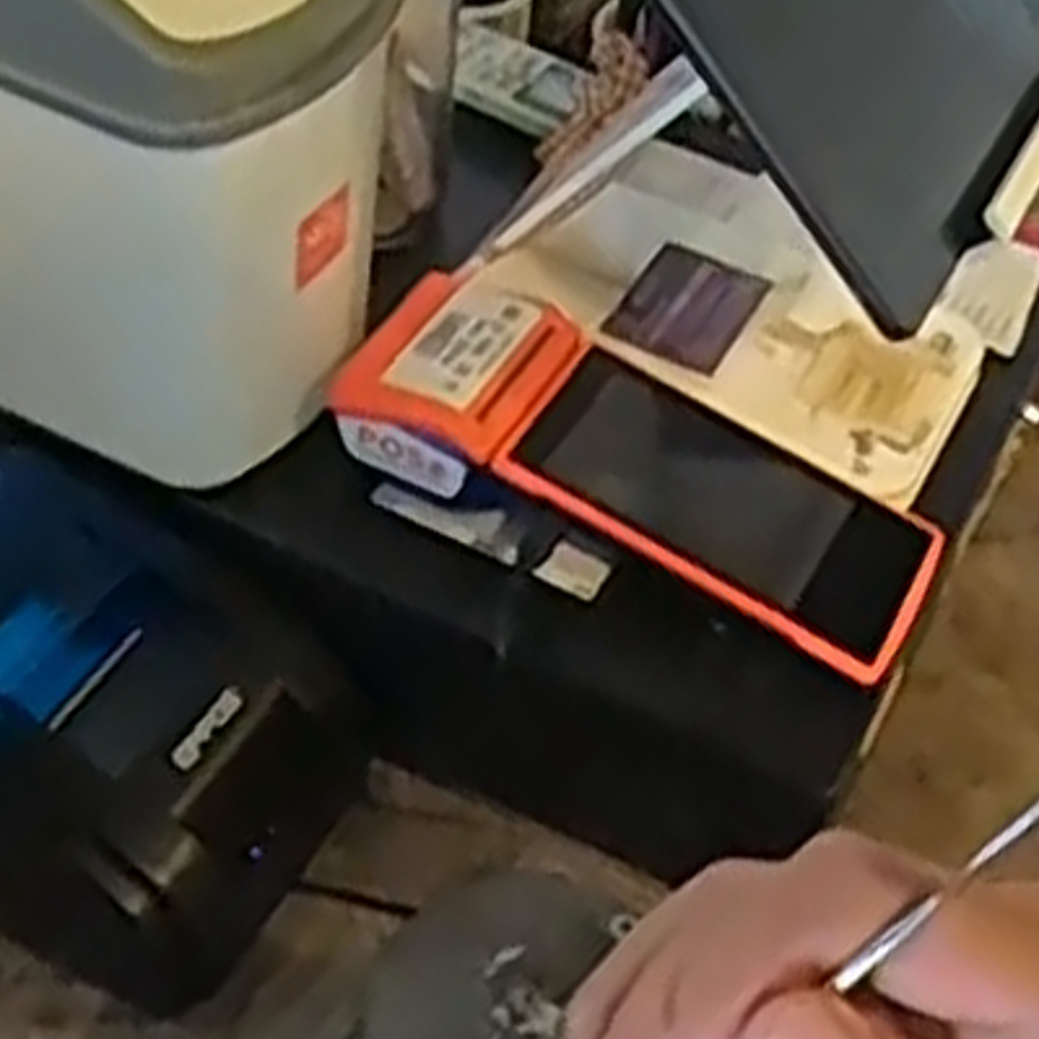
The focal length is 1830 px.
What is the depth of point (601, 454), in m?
0.637
